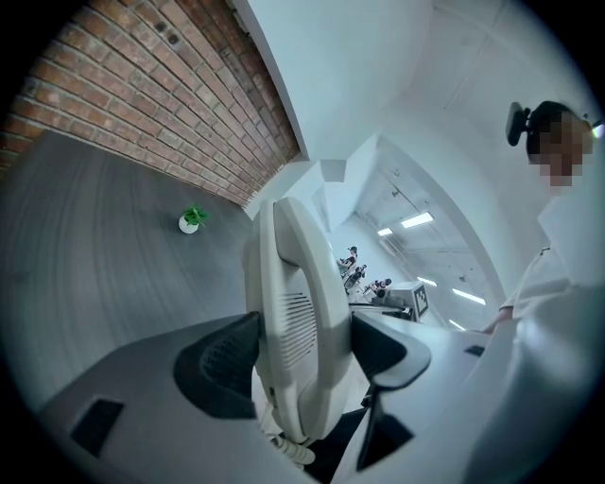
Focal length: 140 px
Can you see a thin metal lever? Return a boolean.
False
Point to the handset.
(332, 317)
